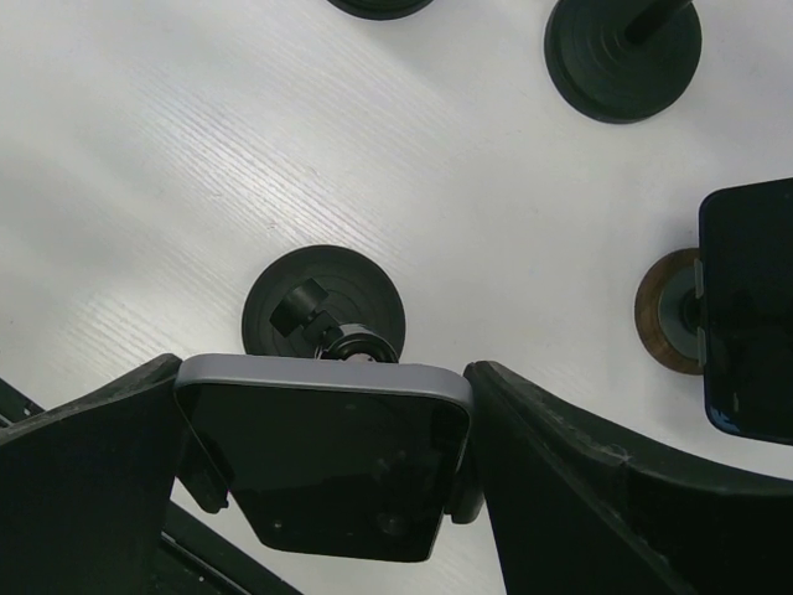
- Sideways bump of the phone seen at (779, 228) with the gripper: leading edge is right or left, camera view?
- right
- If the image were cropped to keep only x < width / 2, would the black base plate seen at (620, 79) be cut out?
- yes
